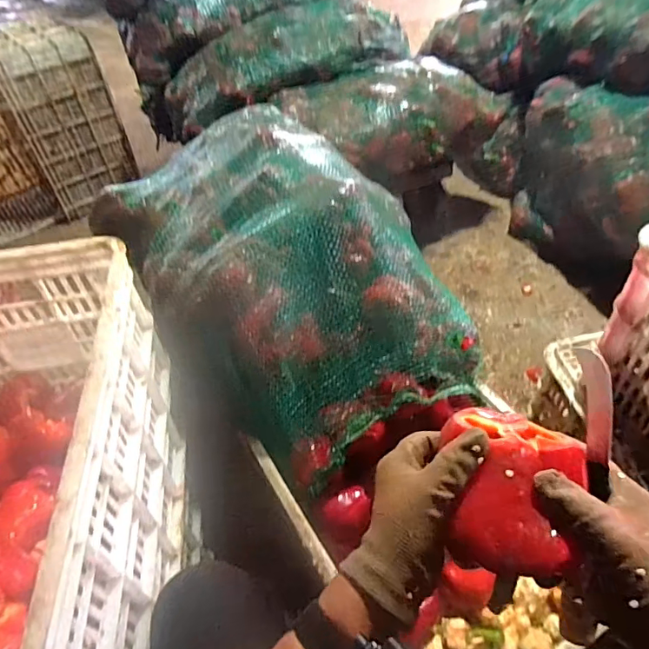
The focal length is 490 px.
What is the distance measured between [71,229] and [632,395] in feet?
5.710

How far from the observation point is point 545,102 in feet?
4.329

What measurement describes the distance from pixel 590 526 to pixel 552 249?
3.974 feet

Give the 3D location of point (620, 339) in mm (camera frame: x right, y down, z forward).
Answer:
(400, 21, 646)

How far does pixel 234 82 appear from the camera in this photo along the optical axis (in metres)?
1.296

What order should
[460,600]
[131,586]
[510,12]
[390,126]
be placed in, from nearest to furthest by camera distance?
[131,586] → [460,600] → [390,126] → [510,12]

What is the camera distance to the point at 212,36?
4.861 feet

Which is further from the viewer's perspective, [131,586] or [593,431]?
[131,586]

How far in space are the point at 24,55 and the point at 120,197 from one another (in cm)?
87.8

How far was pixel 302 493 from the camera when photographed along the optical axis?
2.330ft

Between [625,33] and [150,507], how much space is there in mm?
1325

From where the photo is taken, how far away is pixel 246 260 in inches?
27.17

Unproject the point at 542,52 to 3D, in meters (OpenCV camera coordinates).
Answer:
(0.622, -0.767, 1.416)

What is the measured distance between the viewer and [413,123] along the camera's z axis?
1.240m

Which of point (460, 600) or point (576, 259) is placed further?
point (576, 259)

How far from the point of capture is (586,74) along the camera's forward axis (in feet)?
4.038

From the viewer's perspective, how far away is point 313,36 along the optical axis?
1382 mm

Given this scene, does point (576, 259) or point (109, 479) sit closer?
point (109, 479)

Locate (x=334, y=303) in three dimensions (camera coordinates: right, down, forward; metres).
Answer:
(0.017, -0.029, 0.721)

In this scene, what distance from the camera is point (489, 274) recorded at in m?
1.360

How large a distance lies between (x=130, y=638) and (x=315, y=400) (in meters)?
0.359

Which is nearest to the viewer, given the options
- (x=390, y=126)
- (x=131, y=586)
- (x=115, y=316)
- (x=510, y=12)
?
(x=131, y=586)

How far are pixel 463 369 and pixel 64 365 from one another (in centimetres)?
58.7
